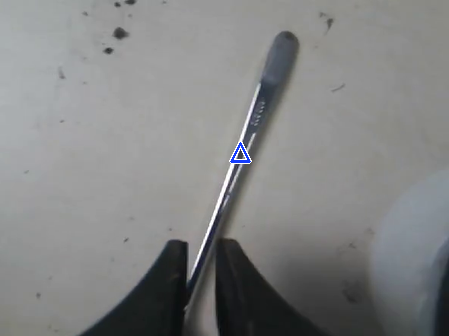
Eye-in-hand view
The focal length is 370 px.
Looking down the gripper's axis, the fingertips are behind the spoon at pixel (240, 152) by 7 centimetres.
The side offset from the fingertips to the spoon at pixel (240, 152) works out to 2 centimetres to the right.
